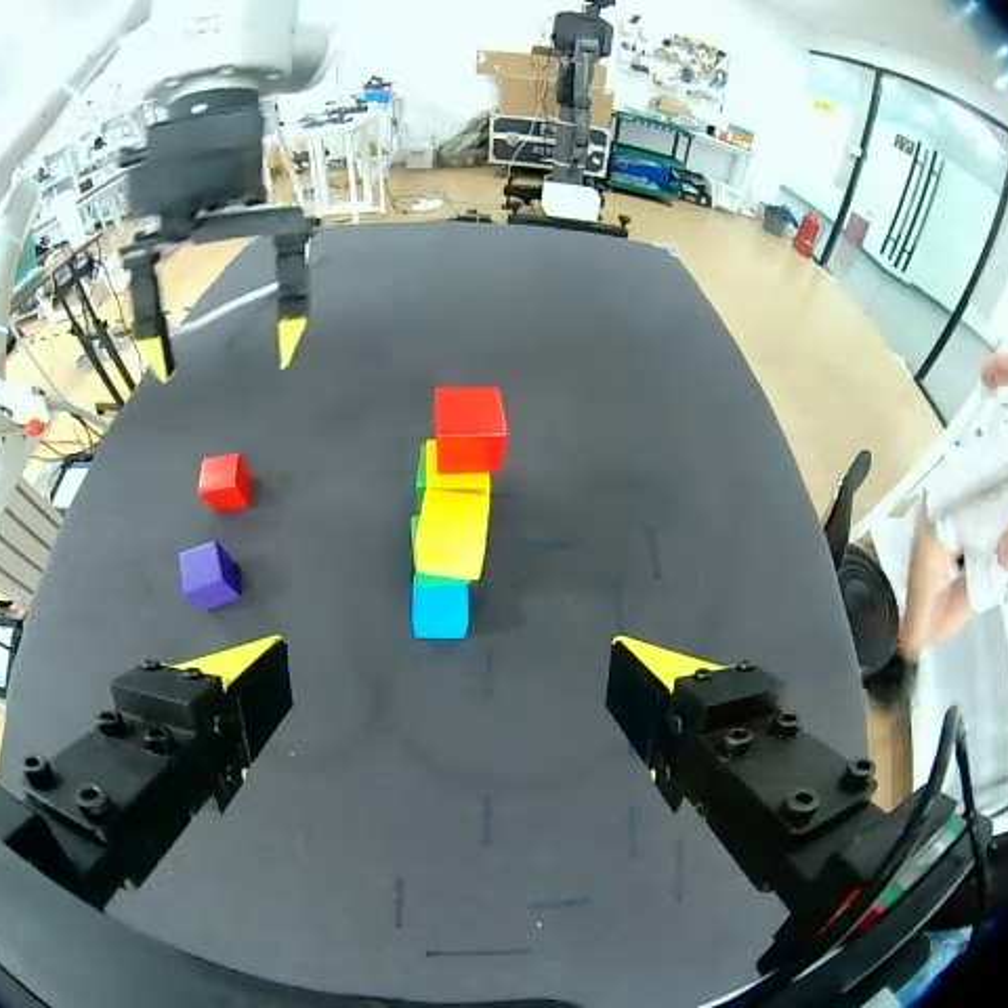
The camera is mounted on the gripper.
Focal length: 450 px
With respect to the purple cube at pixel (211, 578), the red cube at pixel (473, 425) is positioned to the right in the frame.
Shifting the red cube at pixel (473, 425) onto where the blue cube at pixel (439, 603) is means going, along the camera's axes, 1.7 cm to the left, 8.9 cm down and 4.3 cm forward.
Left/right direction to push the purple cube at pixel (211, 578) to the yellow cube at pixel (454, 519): right.
